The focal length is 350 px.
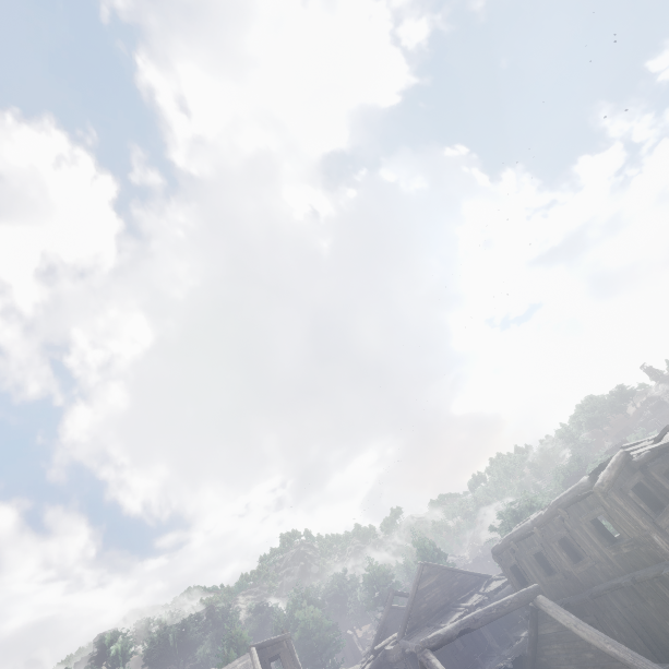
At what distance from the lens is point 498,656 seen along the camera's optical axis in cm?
2066

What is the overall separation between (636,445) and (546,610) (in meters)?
7.84

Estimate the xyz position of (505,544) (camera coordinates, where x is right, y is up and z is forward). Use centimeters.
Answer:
(867, -1064, 1743)

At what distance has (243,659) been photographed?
2092 centimetres

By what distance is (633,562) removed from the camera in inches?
469

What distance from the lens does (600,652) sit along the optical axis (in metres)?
10.7

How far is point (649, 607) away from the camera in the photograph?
11689mm

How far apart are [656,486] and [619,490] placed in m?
1.55

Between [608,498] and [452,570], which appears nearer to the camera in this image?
[608,498]

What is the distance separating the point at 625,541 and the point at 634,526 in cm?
77

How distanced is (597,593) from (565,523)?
8.30ft

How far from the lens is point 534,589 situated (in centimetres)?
1317

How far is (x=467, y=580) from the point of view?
25.7 m

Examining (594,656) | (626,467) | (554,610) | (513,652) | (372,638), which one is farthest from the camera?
(372,638)

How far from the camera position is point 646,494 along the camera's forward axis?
1256 centimetres

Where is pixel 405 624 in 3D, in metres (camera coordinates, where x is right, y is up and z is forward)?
(4.80, -19.67, 23.18)

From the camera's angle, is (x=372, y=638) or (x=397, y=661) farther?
(x=372, y=638)

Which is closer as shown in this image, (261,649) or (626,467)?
(626,467)

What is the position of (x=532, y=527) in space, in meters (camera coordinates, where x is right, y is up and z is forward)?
(8.97, -8.81, 15.67)

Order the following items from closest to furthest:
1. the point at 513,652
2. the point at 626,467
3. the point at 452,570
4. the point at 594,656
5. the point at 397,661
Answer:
the point at 594,656 → the point at 626,467 → the point at 513,652 → the point at 397,661 → the point at 452,570

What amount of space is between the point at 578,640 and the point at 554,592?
4.47m

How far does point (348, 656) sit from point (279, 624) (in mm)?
18379

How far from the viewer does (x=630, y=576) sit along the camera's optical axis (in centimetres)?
1201
